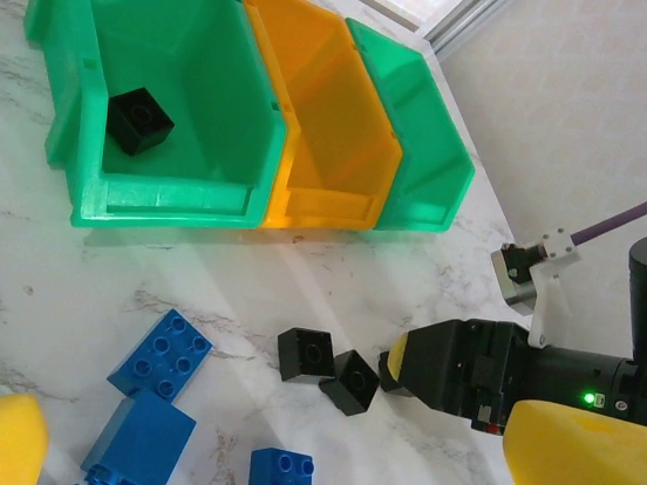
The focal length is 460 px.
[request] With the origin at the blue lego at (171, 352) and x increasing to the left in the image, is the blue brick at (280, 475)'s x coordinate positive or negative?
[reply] negative
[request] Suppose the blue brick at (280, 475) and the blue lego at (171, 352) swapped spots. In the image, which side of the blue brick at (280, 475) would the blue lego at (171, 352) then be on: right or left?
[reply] right
